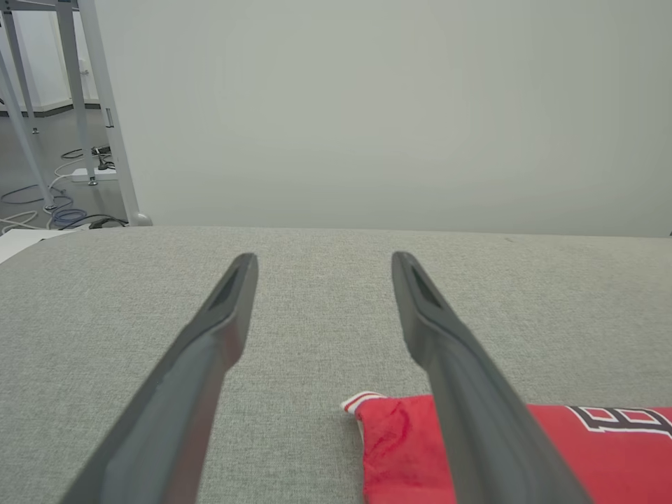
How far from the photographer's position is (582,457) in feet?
0.698

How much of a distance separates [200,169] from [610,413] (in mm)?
665

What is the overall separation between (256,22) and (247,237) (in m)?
0.357

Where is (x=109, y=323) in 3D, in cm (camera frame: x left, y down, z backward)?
(19.4, 6.1, -27.9)

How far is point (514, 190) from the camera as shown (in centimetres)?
68.2

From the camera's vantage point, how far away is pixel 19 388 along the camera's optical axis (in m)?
0.223

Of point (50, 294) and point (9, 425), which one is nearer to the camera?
point (9, 425)

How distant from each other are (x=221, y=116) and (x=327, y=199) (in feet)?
0.824

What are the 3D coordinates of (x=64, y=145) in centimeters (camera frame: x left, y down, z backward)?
(153.6, -60.5, -177.4)

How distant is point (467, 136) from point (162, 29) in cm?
55.1

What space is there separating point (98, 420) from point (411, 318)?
0.762ft

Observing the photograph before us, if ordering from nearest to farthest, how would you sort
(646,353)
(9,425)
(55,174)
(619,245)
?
(9,425)
(646,353)
(619,245)
(55,174)

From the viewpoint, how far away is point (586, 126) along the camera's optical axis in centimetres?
61.9

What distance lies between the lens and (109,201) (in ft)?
4.144

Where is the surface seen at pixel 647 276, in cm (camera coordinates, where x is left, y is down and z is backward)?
(-36.6, 2.8, -41.4)

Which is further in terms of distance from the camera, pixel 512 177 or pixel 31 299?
pixel 512 177

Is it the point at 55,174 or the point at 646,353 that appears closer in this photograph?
the point at 646,353

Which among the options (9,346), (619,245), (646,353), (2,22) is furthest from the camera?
(2,22)

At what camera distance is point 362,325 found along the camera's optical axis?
0.298 metres

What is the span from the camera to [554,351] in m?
0.292

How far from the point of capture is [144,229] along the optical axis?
0.449m

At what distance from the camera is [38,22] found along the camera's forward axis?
6.560ft

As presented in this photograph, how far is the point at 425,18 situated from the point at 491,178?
0.308 meters
